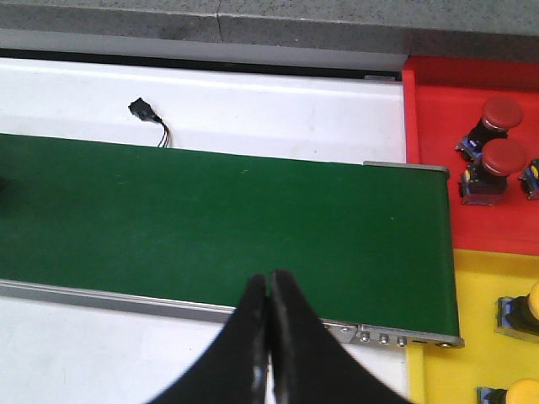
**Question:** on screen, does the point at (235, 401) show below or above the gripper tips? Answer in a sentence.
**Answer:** In the photo, the point at (235, 401) is below the gripper tips.

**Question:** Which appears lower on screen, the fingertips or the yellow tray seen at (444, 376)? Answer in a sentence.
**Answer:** The yellow tray seen at (444, 376) is lower in the picture.

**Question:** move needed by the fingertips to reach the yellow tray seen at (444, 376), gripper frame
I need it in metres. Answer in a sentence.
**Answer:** Seen from the gripper's frame, the fingertips reach the yellow tray seen at (444, 376) by moving 0.15 m right, 0.20 m down and 0.18 m forward.

